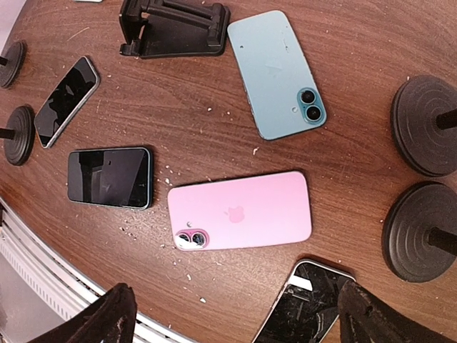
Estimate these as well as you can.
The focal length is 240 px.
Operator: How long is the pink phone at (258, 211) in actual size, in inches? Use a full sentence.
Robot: From one end to the other, the pink phone at (258, 211) is roughly 6 inches.
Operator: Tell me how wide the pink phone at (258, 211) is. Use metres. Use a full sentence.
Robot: The real-world width of the pink phone at (258, 211) is close to 0.07 metres.
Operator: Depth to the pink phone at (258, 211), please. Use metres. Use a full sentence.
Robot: Seen from the camera, the pink phone at (258, 211) lies at a depth of 0.24 metres.
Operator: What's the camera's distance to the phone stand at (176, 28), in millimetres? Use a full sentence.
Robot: From where the picture was taken, the phone stand at (176, 28) is about 259 millimetres away.
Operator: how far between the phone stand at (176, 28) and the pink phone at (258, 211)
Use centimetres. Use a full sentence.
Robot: Between the phone stand at (176, 28) and the pink phone at (258, 211), the distance is 23 centimetres.
